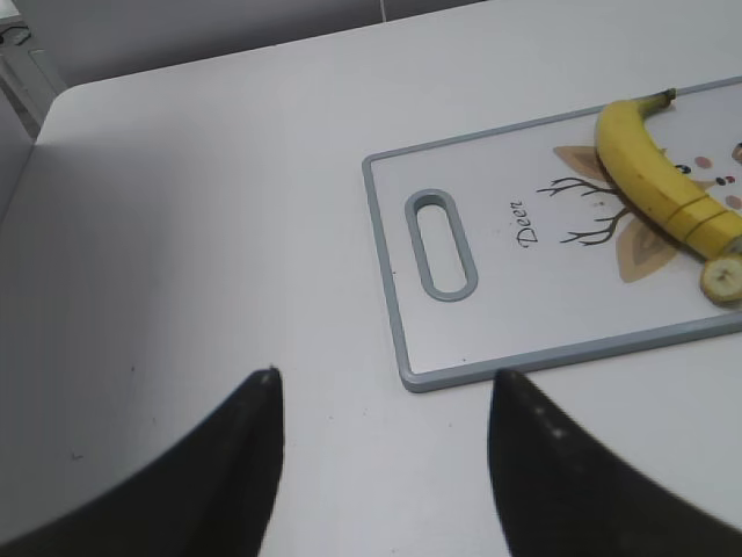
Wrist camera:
**Question:** remaining end effector advance to the cutting board at (x=464, y=337)?
**Answer:** 8.8 inches

**Question:** To grab the cutting board at (x=464, y=337), do I steer left or right?
**Answer:** right

**Question:** How far apart sideways are the gripper tips and the banana at (x=654, y=175), and in what direction?
**Answer:** right: 7.3 inches

**Question:** Along the direction of approach, how far does the banana at (x=654, y=175) lie ahead of the tips?
**Answer:** 11.0 inches

